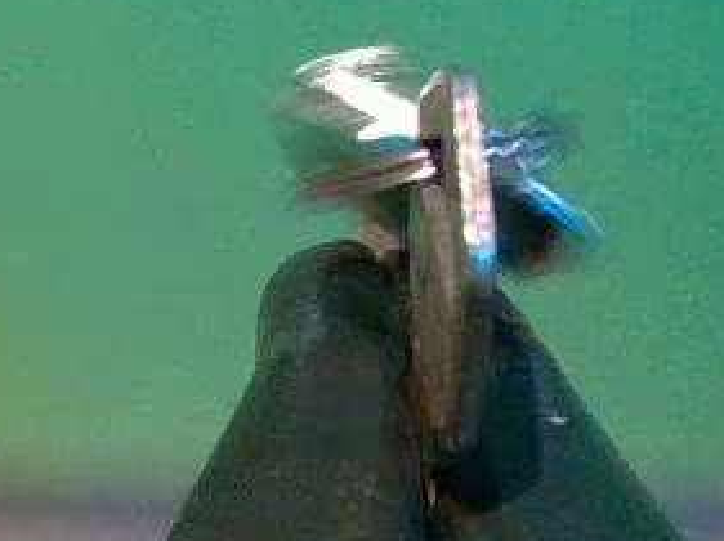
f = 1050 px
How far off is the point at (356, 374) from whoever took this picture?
7 cm
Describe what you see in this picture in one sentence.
Two dark gripper fingers are pinching what looks like a key edge-on, with a ring and blurry shiny and blue pieces hanging around it, against a blurred green background.
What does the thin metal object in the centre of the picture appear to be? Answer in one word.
Key
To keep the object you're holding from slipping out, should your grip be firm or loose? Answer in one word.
Firm
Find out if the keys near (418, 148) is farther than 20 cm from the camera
No
